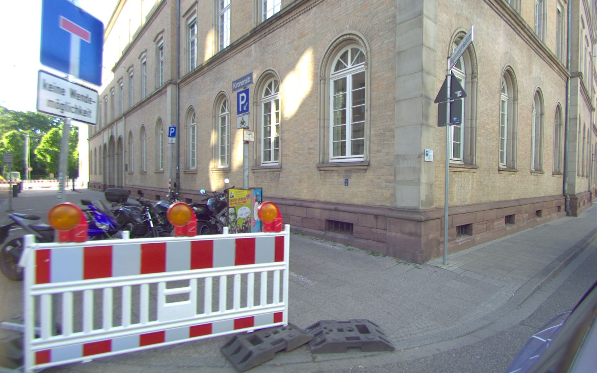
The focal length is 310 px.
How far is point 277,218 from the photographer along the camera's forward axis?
8869 mm

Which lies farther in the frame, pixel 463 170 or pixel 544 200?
pixel 544 200

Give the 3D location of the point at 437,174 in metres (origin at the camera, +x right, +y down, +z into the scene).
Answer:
(2.81, -0.16, 6.05)

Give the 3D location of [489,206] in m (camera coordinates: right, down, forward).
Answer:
(4.76, 0.56, 7.54)

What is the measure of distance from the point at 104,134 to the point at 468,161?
3146 centimetres

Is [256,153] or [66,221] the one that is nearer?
[66,221]

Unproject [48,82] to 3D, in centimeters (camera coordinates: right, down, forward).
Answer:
(-189, -74, 237)

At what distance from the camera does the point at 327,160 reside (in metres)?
7.59

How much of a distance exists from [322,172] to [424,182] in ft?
8.50

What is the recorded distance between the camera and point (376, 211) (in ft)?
20.6

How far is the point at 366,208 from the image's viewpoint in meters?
6.49

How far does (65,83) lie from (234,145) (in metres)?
8.41

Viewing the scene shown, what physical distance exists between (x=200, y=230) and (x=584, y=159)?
61.4ft

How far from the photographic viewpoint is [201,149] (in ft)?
42.6

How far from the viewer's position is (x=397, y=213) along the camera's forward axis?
5.76 m

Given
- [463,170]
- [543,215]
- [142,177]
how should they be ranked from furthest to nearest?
[142,177] > [543,215] > [463,170]

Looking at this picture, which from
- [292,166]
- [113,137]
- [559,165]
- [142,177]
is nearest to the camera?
[292,166]

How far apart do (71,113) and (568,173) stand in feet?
57.6

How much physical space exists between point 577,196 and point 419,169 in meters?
12.5

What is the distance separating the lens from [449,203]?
213 inches

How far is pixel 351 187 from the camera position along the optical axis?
270 inches

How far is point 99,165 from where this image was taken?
31.9 m

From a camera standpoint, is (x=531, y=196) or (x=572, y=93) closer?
(x=531, y=196)
